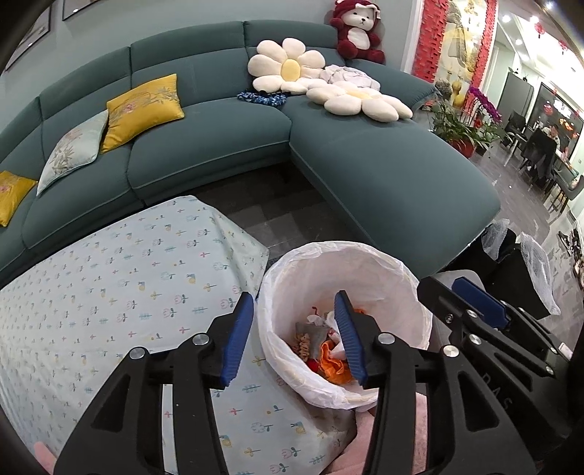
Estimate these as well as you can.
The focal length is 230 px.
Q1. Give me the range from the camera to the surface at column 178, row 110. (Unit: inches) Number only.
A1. 30.7

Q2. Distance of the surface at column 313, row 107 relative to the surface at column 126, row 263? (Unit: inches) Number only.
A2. 36.7

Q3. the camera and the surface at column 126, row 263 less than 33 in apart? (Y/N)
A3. Y

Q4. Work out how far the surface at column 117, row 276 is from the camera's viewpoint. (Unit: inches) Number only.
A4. 12.7

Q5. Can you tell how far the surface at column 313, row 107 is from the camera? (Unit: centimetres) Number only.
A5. 88.9

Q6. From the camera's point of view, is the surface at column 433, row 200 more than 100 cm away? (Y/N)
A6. N

